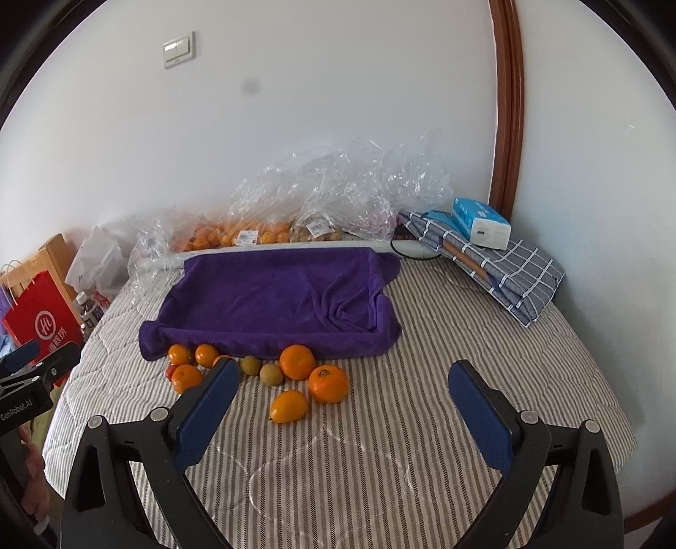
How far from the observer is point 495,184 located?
1.903 ft

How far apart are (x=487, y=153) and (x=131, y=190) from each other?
97.9cm

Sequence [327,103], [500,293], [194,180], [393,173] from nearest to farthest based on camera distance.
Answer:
[500,293] < [393,173] < [327,103] < [194,180]

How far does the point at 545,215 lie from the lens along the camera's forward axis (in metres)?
0.46

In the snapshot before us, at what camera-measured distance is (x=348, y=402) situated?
0.868 ft

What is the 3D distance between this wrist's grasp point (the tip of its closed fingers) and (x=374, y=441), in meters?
0.15

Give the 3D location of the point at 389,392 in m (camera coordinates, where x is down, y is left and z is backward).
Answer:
(0.117, -0.052, -0.273)

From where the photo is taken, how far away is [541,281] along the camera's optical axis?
0.38m

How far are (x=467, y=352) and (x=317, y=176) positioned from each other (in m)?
0.45

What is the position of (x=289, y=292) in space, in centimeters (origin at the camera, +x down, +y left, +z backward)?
(0.7, 8.4, -40.6)

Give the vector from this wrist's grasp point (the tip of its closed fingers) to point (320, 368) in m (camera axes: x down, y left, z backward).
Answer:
(0.048, 0.025, -0.135)

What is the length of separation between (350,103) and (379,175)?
0.21m

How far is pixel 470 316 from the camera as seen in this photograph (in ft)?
1.18

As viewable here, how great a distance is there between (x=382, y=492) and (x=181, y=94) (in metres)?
0.80

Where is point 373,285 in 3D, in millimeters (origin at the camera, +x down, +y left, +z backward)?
(-3, -45, -377)

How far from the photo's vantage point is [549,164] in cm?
39.9

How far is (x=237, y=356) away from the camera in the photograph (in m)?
0.31

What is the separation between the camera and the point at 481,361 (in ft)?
0.97

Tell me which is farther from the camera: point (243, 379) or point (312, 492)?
point (243, 379)

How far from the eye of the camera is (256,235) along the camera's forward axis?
0.53m

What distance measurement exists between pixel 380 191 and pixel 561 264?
43.5 centimetres

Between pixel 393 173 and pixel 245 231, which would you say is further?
pixel 245 231

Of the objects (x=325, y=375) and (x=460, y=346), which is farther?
(x=460, y=346)

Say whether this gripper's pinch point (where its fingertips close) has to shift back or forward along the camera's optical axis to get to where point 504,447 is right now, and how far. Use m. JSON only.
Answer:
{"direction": "back", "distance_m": 0.070}

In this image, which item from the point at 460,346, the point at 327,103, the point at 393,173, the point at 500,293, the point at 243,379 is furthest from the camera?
the point at 327,103

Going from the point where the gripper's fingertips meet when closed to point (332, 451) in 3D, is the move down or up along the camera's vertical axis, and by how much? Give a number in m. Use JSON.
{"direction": "down", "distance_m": 0.124}

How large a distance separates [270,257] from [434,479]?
0.42 m
